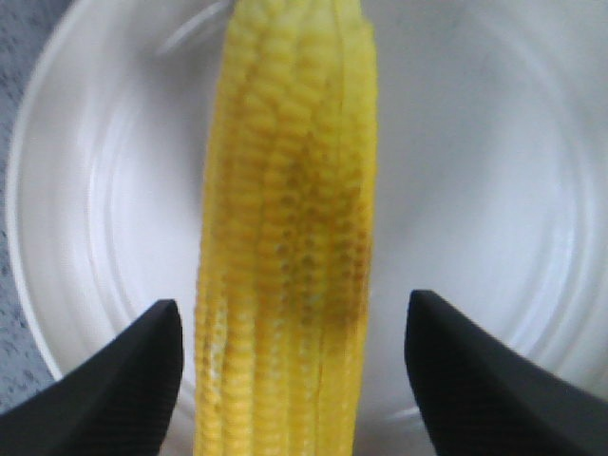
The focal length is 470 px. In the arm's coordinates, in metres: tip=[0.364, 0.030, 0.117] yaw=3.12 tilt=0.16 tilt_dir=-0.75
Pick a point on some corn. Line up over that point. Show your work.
Corn: pixel (290, 170)
Where the gripper would land: (294, 325)
Gap right in the image ~ -0.002 m
Gap up in the image ~ 0.040 m
Image right, in the arm's axes = (cos(yaw), sin(yaw)) = (cos(3.12), sin(3.12)) = (-1.000, 0.022)
Image up, in the arm's axes = (-sin(yaw), cos(yaw)) = (-0.022, -1.000)
Move = gap right * image right + gap up * image up = -0.002 * (-1.000, 0.022) + 0.040 * (-0.022, -1.000) = (0.001, -0.040) m
New position = tip + move = (0.364, 0.030) + (0.001, -0.040) = (0.365, -0.010) m
Length of the move = sqrt(0.001**2 + (-0.040)**2) = 0.040 m
Lined up before the move (within 0.02 m)? 0.040 >= 0.02, so no
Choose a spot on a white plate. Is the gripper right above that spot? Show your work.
White plate: pixel (492, 192)
Where the gripper would land: (294, 325)
Gap right in the image ~ 0.059 m
Gap up in the image ~ 0.026 m
Image right, in the arm's axes = (cos(yaw), sin(yaw)) = (cos(3.12), sin(3.12)) = (-1.000, 0.022)
Image up, in the arm's axes = (-sin(yaw), cos(yaw)) = (-0.022, -1.000)
Move = gap right * image right + gap up * image up = 0.059 * (-1.000, 0.022) + 0.026 * (-0.022, -1.000) = (-0.060, -0.025) m
New position = tip + move = (0.364, 0.030) + (-0.060, -0.025) = (0.304, 0.005) m
Length of the move = sqrt((-0.060)**2 + (-0.025)**2) = 0.065 m
Lined up (within 0.02 m)? 0.065 >= 0.02, so no
